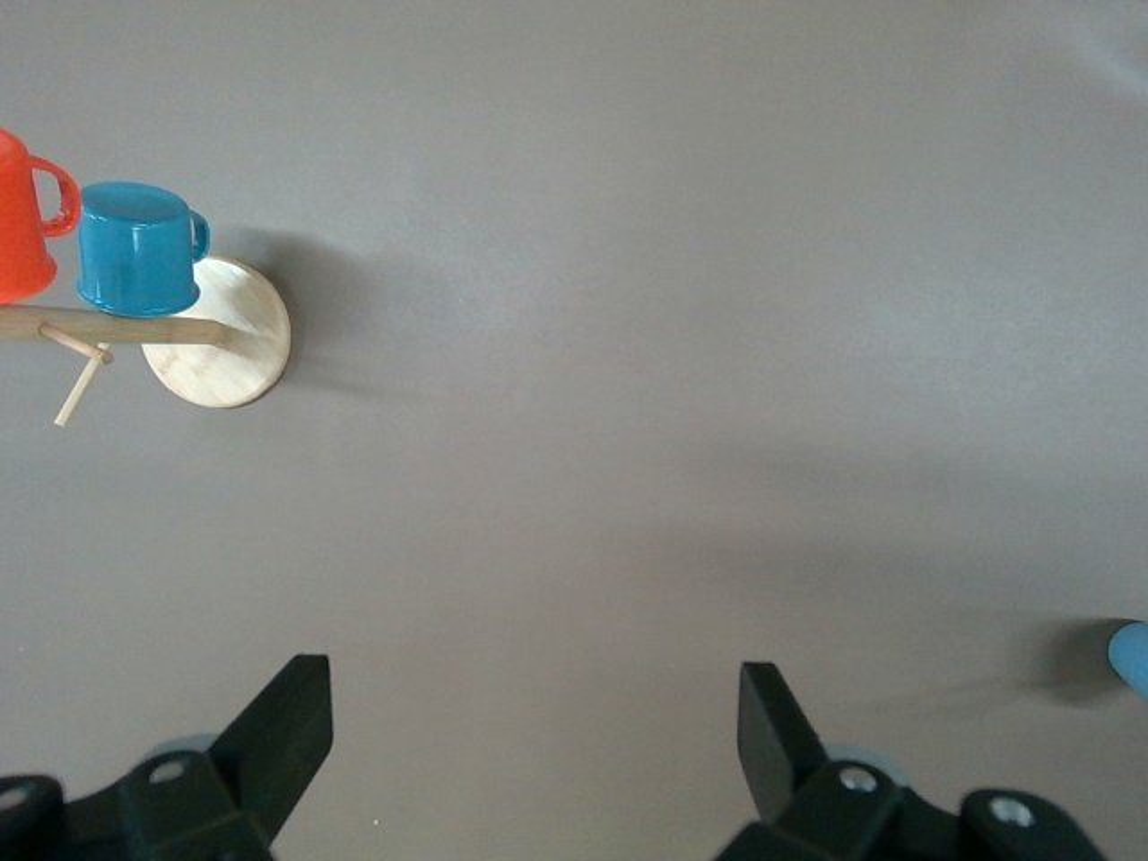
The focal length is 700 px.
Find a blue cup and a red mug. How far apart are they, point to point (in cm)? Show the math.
Blue cup: at (140, 237), depth ≈ 44.8 cm
Red mug: at (26, 260), depth ≈ 35.4 cm
Difference across the image ≈ 3.9 cm
Depth difference = 44.8 - 35.4 = 9.4 cm
Straight-line distance = √(difference across the image² + depth difference²) = √(3.9² + 9.4²) = 10.2 cm
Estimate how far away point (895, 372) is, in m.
0.595
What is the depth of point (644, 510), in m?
0.617
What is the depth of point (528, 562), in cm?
62.7
